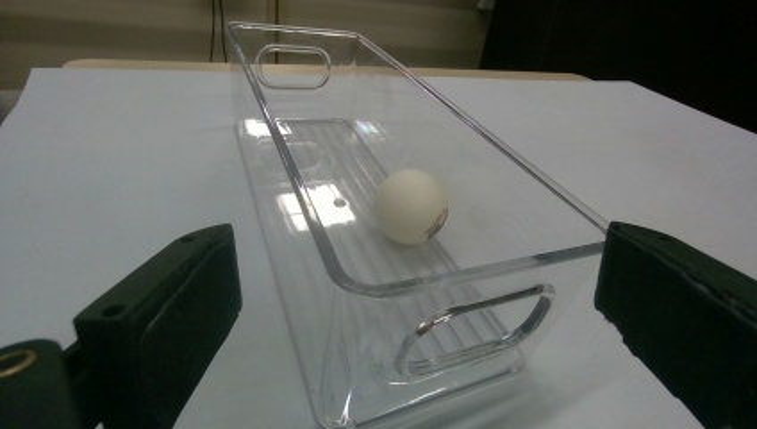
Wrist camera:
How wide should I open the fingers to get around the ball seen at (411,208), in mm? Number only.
38
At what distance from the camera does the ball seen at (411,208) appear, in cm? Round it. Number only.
20
